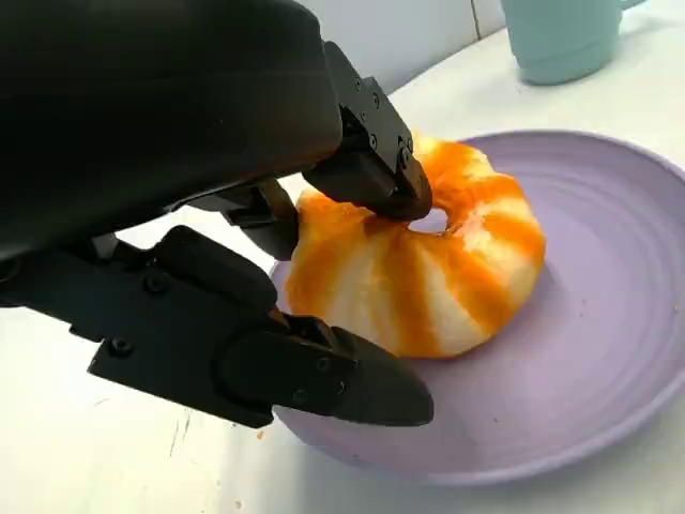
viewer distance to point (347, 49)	16.5 in
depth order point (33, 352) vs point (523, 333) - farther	point (33, 352)
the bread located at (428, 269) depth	6.1 in
